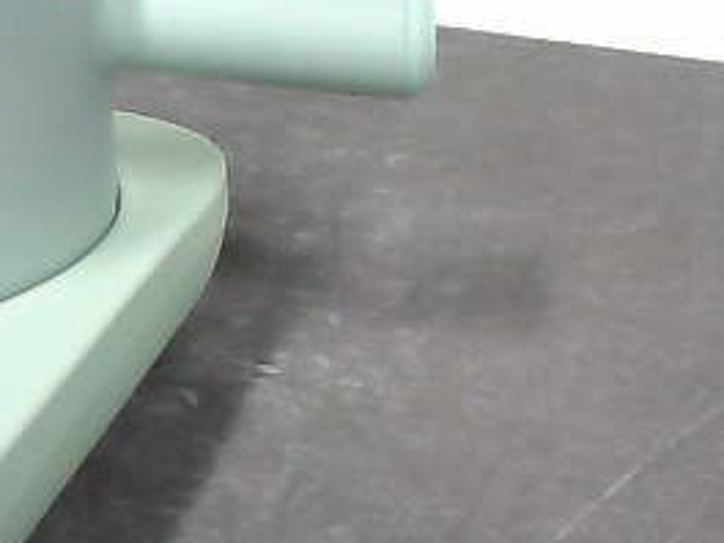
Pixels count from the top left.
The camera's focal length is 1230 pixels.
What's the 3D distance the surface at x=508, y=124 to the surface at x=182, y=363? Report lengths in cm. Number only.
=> 25.4
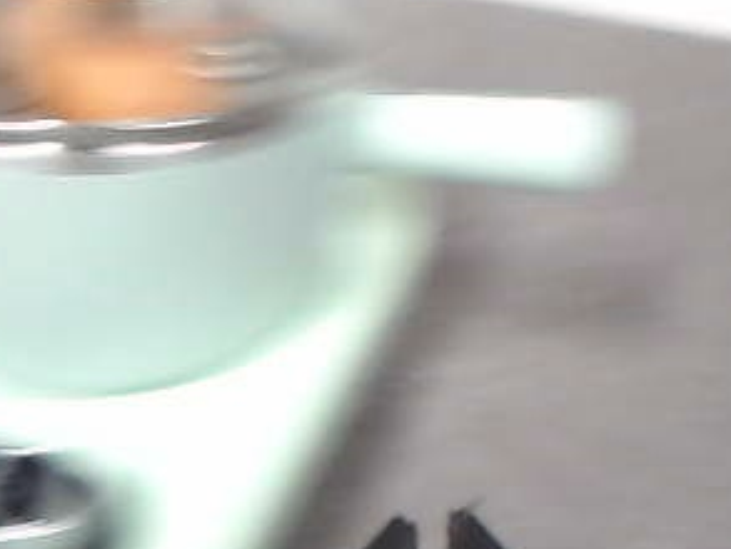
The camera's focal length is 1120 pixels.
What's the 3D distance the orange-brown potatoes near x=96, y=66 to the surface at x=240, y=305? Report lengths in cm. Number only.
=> 8.4
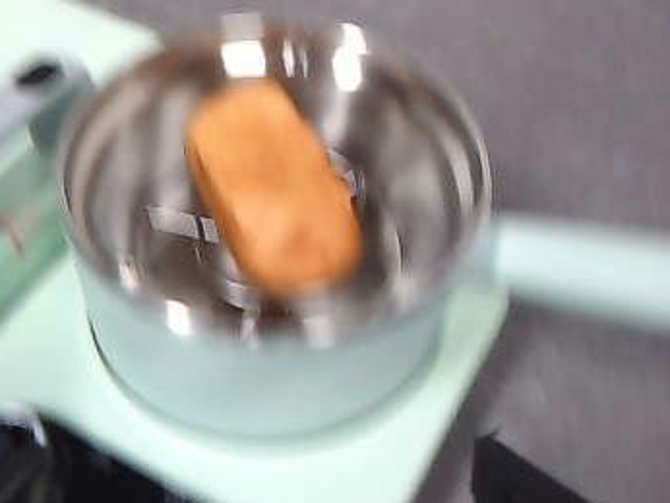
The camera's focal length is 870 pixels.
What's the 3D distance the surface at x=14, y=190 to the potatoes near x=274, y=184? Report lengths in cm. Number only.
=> 11.9
